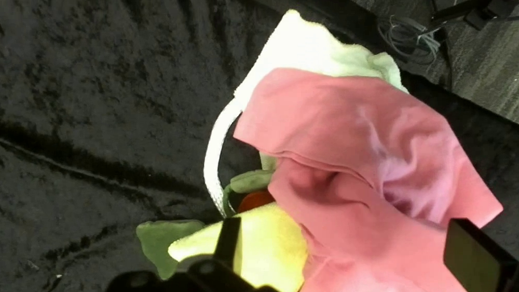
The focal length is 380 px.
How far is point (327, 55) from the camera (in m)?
0.333
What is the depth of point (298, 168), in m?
0.265
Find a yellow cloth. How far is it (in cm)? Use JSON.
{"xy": [273, 242], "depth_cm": 27.3}
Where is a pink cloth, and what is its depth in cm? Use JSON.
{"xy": [377, 179], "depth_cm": 23.9}
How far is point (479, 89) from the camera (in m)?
1.218
